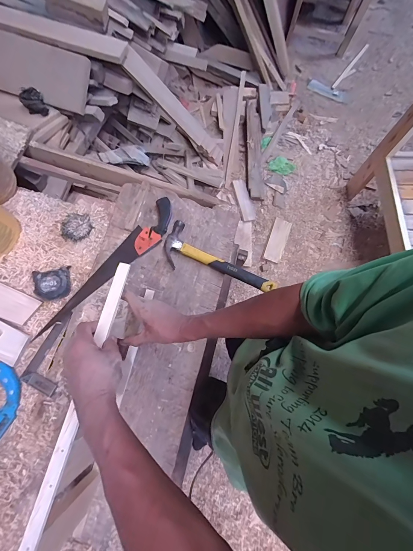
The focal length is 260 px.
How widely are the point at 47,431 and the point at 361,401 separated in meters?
0.68

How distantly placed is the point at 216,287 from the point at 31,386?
20.53 inches

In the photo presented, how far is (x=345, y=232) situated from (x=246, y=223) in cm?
65.6

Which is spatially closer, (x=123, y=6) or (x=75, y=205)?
(x=75, y=205)

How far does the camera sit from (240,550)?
1.03 m

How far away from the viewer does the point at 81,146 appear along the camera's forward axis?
1.16m

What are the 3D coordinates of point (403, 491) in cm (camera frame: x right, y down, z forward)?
(12.7, 14.0, 17.0)

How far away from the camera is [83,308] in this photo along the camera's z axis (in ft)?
2.26

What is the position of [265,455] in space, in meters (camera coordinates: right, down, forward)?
(0.072, 0.219, 0.320)

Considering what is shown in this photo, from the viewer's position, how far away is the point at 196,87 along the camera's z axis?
5.684 feet

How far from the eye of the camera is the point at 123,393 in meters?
0.63

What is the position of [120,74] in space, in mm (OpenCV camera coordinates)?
(-356, -830, 1085)

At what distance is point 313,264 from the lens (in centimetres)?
156.4

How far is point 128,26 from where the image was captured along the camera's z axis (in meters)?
1.07

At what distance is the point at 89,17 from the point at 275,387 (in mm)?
1395

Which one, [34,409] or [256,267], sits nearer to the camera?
[34,409]

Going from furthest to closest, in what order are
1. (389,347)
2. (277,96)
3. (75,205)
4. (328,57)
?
1. (328,57)
2. (277,96)
3. (75,205)
4. (389,347)

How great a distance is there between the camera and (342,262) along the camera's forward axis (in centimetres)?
157.9

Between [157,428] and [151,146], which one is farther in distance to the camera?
[151,146]

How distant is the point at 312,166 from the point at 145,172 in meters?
1.11

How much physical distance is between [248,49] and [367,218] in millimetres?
1308

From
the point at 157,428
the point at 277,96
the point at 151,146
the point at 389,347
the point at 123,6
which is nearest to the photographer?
the point at 389,347

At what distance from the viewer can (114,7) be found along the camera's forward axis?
3.403 feet
